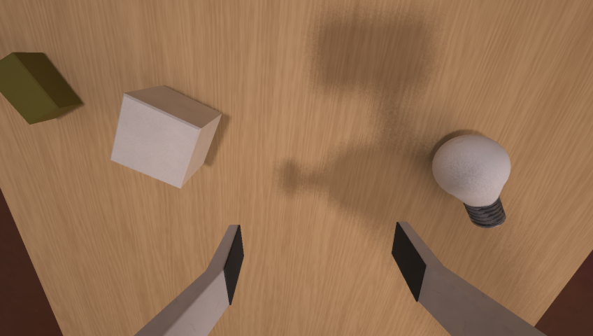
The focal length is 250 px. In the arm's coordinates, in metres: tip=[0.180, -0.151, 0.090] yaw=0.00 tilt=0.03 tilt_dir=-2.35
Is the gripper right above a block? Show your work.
Block: at (35, 87)
Going straight down, the gripper lands at: (310, 158)
Gap right in the picture ≈ -0.199 m
Gap up in the picture ≈ 0.068 m
Picture right, in the arm's axes = (cos(yaw), sin(yaw)) = (cos(0.00), sin(0.00)) = (1.000, 0.000)
Picture up, in the arm's axes = (-sin(yaw), cos(yaw)) = (0.000, 1.000)
Move = gap right * picture right + gap up * picture up = -0.199 * (1.000, 0.000) + 0.068 * (0.000, 1.000) = (-0.199, 0.068) m
Goal = tip + move = (0.180, -0.151) + (-0.199, 0.068) = (-0.019, -0.083) m
Length of the move = sqrt((-0.199)^2 + 0.068^2) = 0.210 m
Lined up (within 0.02 m)? 0.210 >= 0.02, so no
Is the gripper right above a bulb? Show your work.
Bulb: at (474, 176)
Going straight down, the gripper lands at: (310, 158)
Gap right in the picture ≈ 0.114 m
Gap up in the picture ≈ 0.005 m (as if seen from straight overhead; perspective puts the point's pixel below the landing spot)
Picture right, in the arm's axes = (cos(yaw), sin(yaw)) = (cos(0.00), sin(0.00)) = (1.000, 0.000)
Picture up, in the arm's axes = (-sin(yaw), cos(yaw)) = (0.000, 1.000)
Move = gap right * picture right + gap up * picture up = 0.114 * (1.000, 0.000) + 0.005 * (0.000, 1.000) = (0.114, 0.005) m
Goal = tip + move = (0.180, -0.151) + (0.114, 0.005) = (0.294, -0.146) m
Length of the move = sqrt(0.114^2 + 0.005^2) = 0.114 m
Lined up (within 0.02 m)? 0.114 >= 0.02, so no
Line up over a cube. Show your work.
Cube: at (163, 134)
Going straight down, the gripper lands at: (310, 158)
Gap right in the picture ≈ -0.099 m
Gap up in the picture ≈ 0.039 m
Picture right, in the arm's axes = (cos(yaw), sin(yaw)) = (cos(0.00), sin(0.00)) = (1.000, 0.000)
Picture up, in the arm's axes = (-sin(yaw), cos(yaw)) = (0.000, 1.000)
Move = gap right * picture right + gap up * picture up = -0.099 * (1.000, 0.000) + 0.039 * (0.000, 1.000) = (-0.099, 0.039) m
Goal = tip + move = (0.180, -0.151) + (-0.099, 0.039) = (0.081, -0.112) m
Length of the move = sqrt((-0.099)^2 + 0.039^2) = 0.106 m
Already lined up (within 0.02 m)? 0.106 >= 0.02, so no
